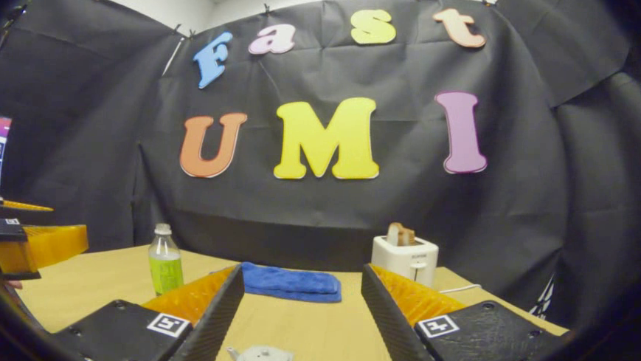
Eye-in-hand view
[request] If I'm looking through this camera, how far away is the surface at (435,75), in mm?
[reply] 698
[request] How much farther away does the surface at (232,51) sit than the surface at (468,185), in mm?
[reply] 315
[request] the surface at (371,32) vs the surface at (476,269), which is further away
[reply] surface at (371,32)
[request] From where this photo was taken, how far away is the surface at (347,101), in mm?
[reply] 773
[request] need distance the surface at (347,101) to the surface at (468,185)
I need it in mm.
[reply] 522
[request] What's the camera's distance to the surface at (425,182), in mm?
[reply] 678
